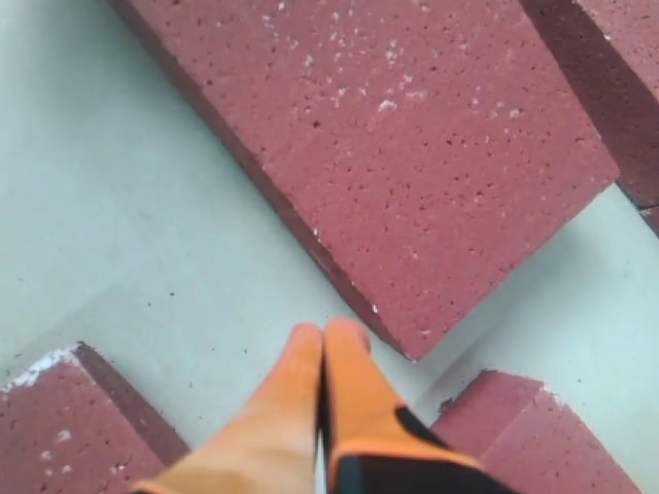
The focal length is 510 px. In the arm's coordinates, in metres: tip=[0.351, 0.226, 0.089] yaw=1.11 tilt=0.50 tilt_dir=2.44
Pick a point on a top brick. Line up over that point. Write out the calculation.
Top brick: at (417, 136)
Going straight down, the gripper lands at: (289, 330)
Gap right in the picture ≈ 0.042 m
Gap up in the picture ≈ 0.077 m
Picture right, in the arm's axes = (cos(yaw), sin(yaw)) = (cos(1.11), sin(1.11)) = (0.445, 0.896)
Picture up, in the arm's axes = (-sin(yaw), cos(yaw)) = (-0.896, 0.445)
Move = gap right × picture right + gap up × picture up = 0.042 × (0.445, 0.896) + 0.077 × (-0.896, 0.445) = (-0.050, 0.072) m
Goal = tip + move = (0.351, 0.226) + (-0.050, 0.072) = (0.301, 0.298) m
Distance to move = √((-0.050)² + 0.072²) = 0.088 m
Lined up before the move (within 0.02 m)? 0.088 ≥ 0.02, so no
